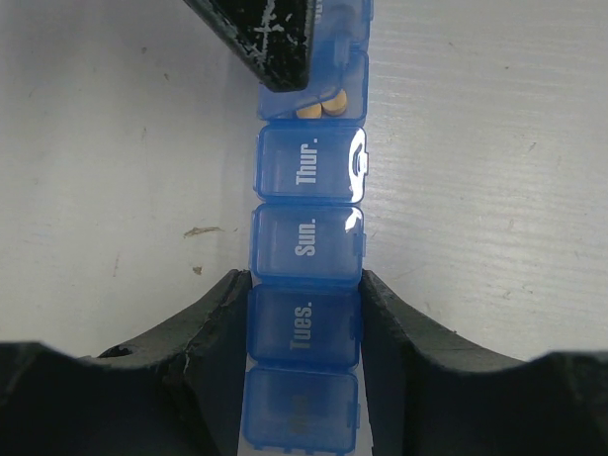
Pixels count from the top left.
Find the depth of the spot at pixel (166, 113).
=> 169 millimeters.
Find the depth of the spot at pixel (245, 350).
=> 129 millimeters.
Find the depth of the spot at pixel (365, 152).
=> 135 millimeters.
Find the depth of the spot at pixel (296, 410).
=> 130 millimeters.
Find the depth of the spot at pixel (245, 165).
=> 163 millimeters.
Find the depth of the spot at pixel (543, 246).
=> 146 millimeters.
